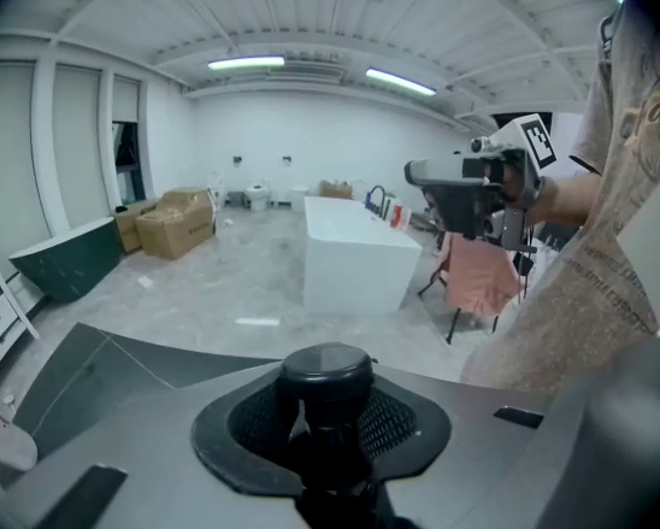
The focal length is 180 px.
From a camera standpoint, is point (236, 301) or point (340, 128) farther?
point (340, 128)

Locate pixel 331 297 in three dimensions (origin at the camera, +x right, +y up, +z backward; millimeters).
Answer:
(15, -233, -1296)

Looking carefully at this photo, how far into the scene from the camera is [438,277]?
151.0cm

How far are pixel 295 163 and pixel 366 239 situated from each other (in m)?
3.533

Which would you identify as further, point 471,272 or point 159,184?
point 159,184

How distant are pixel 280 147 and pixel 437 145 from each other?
383.9cm

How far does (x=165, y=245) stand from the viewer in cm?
153.4

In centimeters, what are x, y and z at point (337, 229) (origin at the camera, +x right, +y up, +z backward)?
(5.5, 24.1, -125.3)

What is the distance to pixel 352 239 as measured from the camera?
1.129 m

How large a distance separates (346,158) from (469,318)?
389.3 cm

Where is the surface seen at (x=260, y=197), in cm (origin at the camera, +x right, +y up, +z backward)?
(-141.8, 142.0, -353.5)

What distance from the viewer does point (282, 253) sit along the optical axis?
2.077 metres

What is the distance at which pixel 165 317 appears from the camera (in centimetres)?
99.9

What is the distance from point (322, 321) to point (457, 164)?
1.250 metres

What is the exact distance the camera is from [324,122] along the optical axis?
3448 millimetres

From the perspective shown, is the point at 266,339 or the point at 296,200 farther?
the point at 296,200

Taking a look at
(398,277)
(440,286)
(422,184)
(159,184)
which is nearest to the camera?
(422,184)

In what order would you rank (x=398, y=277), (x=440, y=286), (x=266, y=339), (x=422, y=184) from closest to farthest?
1. (x=422, y=184)
2. (x=266, y=339)
3. (x=398, y=277)
4. (x=440, y=286)

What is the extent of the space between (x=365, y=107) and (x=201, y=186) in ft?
13.683

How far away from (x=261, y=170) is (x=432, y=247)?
3913mm

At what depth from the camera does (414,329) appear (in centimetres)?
133.5

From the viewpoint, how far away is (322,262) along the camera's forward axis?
1.150 meters

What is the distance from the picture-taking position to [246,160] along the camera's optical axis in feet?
11.787
